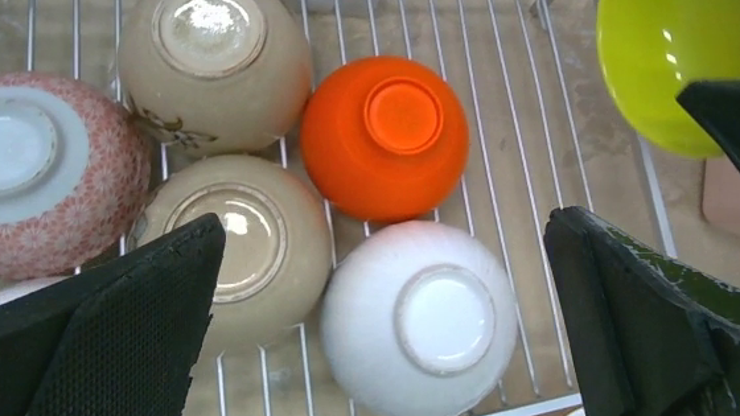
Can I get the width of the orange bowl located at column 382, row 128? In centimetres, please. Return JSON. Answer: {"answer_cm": 10.3}
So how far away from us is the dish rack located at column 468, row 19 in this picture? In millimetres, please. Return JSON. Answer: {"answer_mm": 477}
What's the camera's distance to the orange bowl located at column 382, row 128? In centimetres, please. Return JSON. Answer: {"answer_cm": 32.1}
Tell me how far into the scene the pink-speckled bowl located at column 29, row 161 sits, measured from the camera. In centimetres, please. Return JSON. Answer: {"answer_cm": 26.3}
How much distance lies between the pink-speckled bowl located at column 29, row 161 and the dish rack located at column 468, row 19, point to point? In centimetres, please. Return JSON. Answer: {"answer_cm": 32.6}
